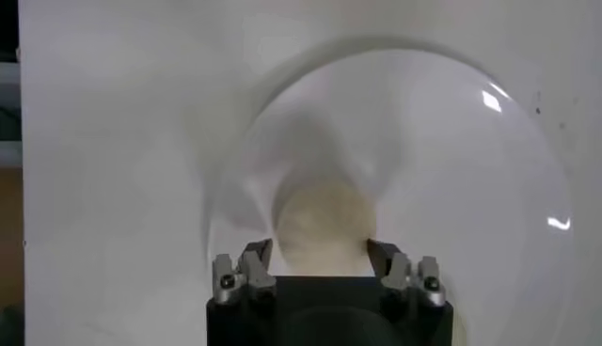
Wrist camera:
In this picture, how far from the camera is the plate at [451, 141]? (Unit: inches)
11.0 inches.
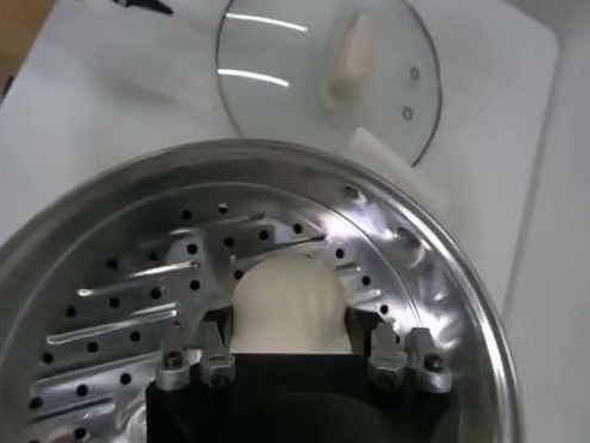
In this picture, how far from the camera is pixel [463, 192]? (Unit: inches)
20.1 inches.
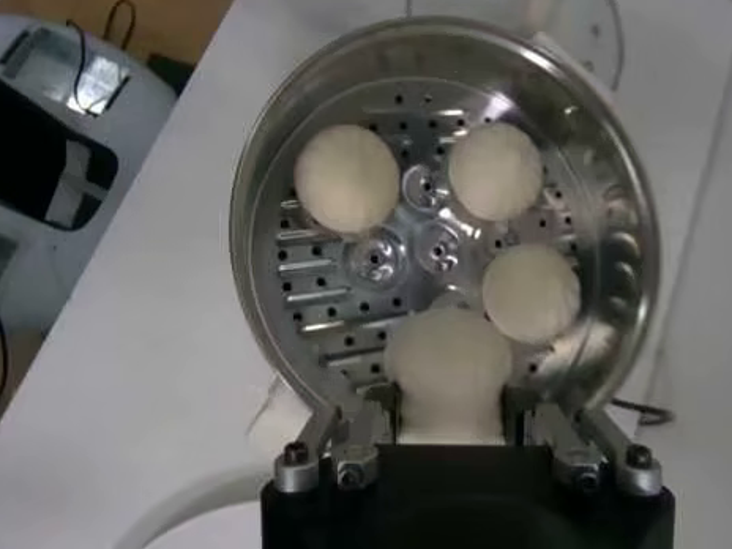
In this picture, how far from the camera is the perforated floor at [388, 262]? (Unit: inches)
15.8 inches.
